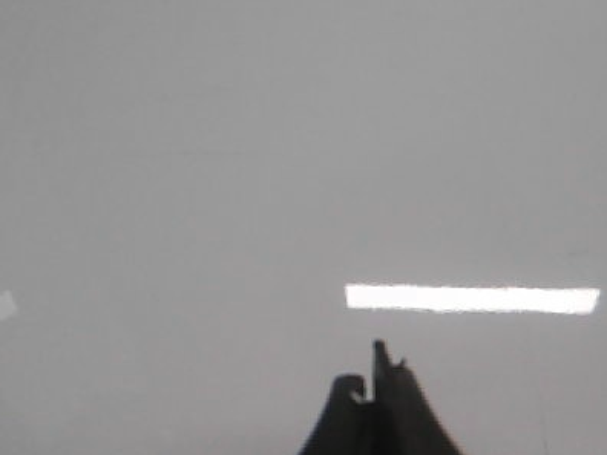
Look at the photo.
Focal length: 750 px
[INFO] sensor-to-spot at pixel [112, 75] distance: 0.424 metres.
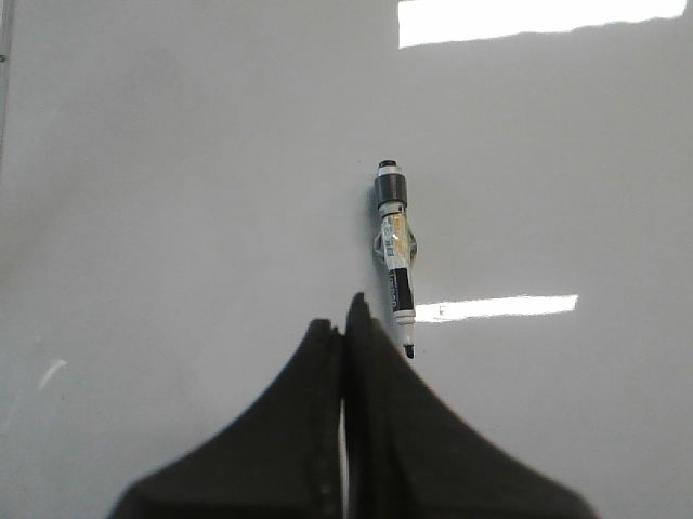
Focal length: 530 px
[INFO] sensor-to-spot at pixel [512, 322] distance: 0.370 metres.
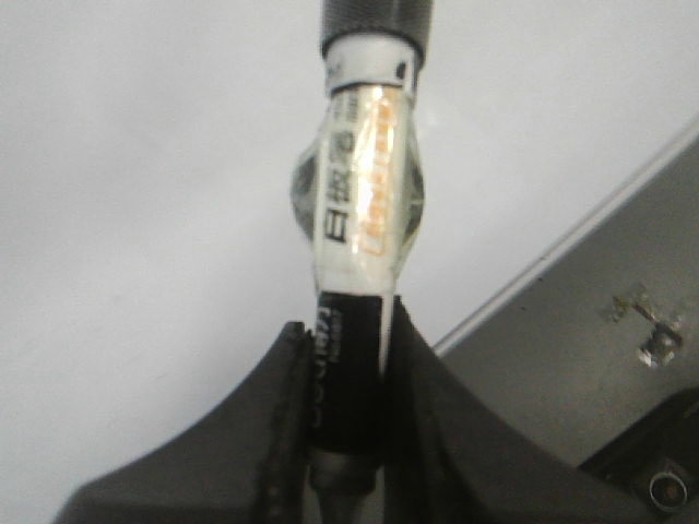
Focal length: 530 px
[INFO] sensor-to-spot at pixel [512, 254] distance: 0.426 metres.
